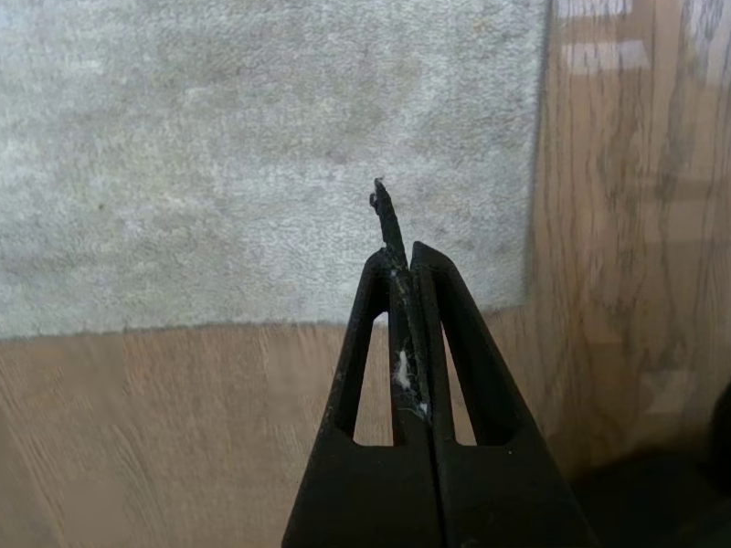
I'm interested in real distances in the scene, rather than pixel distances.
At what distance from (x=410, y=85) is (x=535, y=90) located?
90 mm

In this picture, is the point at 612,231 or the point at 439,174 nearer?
the point at 439,174

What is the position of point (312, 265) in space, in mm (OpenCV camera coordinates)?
(-43, -7, 469)

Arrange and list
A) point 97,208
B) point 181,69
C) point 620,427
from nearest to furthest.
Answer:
point 181,69, point 97,208, point 620,427

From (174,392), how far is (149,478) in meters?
0.11

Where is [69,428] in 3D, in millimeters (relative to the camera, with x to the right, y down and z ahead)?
(-279, 146, 549)

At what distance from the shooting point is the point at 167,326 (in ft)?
1.64

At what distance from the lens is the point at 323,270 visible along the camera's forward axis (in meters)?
0.47

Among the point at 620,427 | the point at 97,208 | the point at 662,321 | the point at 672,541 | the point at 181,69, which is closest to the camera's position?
the point at 672,541

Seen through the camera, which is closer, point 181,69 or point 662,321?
point 181,69

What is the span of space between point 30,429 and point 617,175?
566 mm

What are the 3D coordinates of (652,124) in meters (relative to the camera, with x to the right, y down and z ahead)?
(0.214, -0.111, 0.447)

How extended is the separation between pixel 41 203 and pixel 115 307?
99mm

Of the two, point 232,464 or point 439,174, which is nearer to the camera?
point 439,174

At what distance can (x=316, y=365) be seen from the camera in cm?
52.4

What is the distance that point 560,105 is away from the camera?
44.3cm

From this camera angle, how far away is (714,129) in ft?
1.47

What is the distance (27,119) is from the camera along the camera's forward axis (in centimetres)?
43.4

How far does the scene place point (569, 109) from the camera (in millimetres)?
444

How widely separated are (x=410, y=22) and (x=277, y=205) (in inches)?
6.35

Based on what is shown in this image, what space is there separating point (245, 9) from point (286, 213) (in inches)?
5.67

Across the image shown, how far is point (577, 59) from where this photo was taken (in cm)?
43.0

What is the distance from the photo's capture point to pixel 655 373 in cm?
53.0
